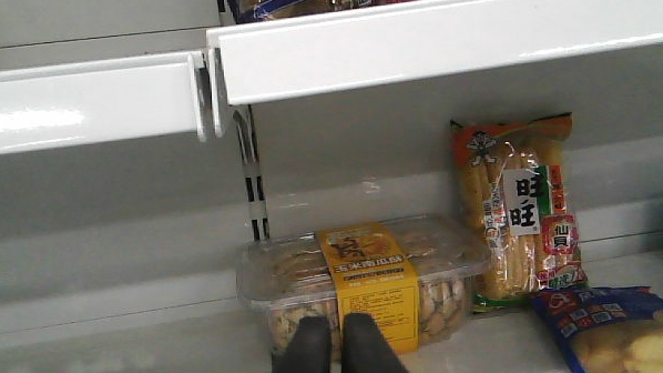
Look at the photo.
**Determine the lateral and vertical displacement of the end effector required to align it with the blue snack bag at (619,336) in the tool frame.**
23.8 centimeters to the right, 18.1 centimeters down.

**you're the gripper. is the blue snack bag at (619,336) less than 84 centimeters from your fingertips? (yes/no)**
Yes.

